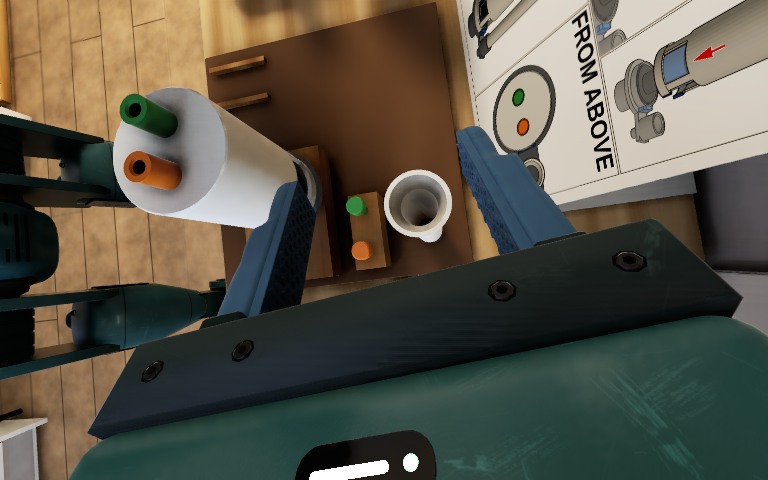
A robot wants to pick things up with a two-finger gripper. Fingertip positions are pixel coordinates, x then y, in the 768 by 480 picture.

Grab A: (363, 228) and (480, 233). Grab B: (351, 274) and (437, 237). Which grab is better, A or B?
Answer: A

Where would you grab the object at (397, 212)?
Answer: [[378, 230], [465, 190]]

